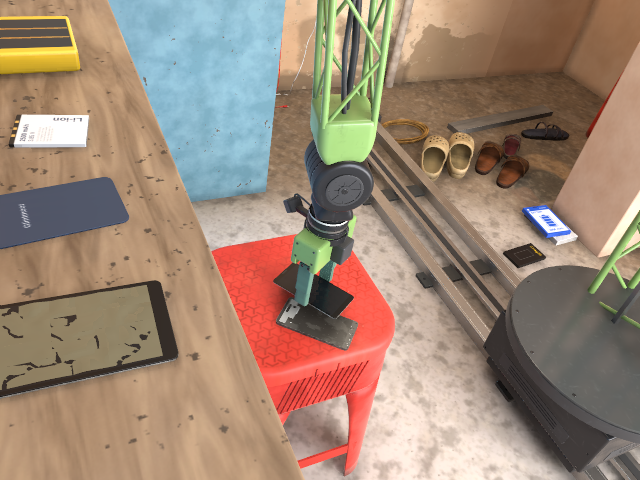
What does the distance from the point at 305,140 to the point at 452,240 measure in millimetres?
727

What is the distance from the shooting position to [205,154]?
1.768 m

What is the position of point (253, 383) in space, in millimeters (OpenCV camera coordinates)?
(-42, 91, 361)

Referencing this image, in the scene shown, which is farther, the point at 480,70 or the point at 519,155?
the point at 480,70

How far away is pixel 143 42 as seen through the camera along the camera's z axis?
1.464 m

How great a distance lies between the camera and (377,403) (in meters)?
1.395

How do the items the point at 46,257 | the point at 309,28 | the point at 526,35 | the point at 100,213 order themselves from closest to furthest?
1. the point at 46,257
2. the point at 100,213
3. the point at 309,28
4. the point at 526,35

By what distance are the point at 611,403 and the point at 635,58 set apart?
109.5cm

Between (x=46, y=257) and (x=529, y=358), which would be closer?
(x=46, y=257)

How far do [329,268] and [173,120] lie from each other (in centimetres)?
90.1

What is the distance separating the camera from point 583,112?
2839 mm

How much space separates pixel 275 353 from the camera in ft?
2.966

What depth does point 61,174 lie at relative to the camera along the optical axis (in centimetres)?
48.9

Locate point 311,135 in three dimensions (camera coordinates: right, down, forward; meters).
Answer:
(-0.034, -0.422, 2.294)

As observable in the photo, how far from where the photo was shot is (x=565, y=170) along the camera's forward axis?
7.814ft

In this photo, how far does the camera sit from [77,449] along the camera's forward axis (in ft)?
1.028

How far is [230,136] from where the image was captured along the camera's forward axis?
5.777ft

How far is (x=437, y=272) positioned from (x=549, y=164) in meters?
1.001

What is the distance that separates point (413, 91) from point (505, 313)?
1622 millimetres

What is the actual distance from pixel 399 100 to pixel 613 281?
1.448 meters

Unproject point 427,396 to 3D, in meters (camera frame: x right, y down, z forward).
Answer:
(0.271, 0.395, 1.432)

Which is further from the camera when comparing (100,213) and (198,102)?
(198,102)

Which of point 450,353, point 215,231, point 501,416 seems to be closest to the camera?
point 501,416
